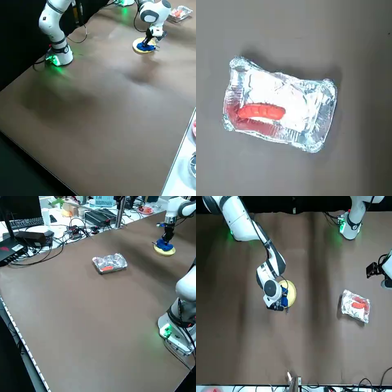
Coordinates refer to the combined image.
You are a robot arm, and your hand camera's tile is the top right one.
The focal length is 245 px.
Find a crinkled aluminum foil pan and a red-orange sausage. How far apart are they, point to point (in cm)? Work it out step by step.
Crinkled aluminum foil pan: pixel (301, 126), depth ≈ 53.7 cm
Red-orange sausage: pixel (260, 111), depth ≈ 53.1 cm
Difference across the image ≈ 9.5 cm
Depth difference = 53.7 − 53.1 = 0.6 cm
Distance = √(difference across the image² + depth difference²) = √(9.5² + 0.6²) = 9.5 cm
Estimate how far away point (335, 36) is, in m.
0.505
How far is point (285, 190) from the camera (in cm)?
59.8
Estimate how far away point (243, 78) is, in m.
0.514
